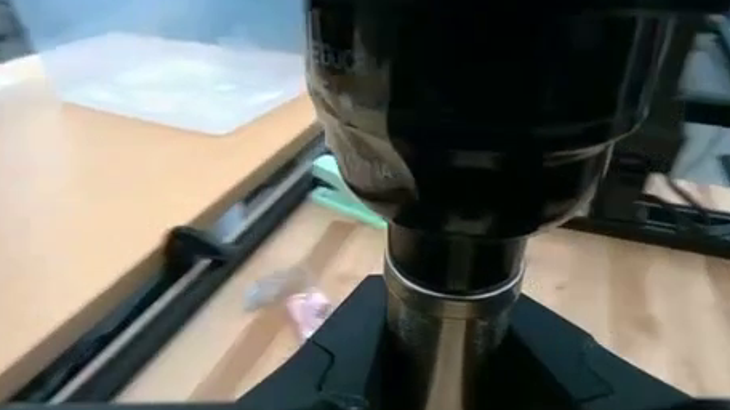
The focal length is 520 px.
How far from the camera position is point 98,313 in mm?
428

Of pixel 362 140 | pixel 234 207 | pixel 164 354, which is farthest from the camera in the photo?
pixel 234 207

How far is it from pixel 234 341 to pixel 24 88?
697mm

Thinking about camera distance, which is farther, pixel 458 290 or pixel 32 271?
pixel 32 271

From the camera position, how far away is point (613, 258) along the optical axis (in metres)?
0.540

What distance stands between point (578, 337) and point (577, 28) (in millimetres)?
45

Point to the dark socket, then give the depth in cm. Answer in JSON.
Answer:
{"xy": [477, 98], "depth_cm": 5.9}

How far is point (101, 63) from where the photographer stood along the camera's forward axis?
77.6 centimetres

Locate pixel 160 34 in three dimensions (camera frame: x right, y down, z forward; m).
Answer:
(-0.267, -0.223, 0.698)

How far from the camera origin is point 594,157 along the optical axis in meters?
0.066

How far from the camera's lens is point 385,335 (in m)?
0.081

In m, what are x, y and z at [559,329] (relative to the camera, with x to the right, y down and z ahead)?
(0.030, 0.019, 0.078)

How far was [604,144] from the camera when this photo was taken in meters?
0.065

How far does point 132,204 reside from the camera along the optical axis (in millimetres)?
557

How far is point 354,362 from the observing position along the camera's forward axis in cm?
6.8

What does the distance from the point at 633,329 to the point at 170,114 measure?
2.162 feet

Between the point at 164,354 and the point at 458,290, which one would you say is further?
the point at 164,354

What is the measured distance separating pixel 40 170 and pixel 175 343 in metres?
0.330
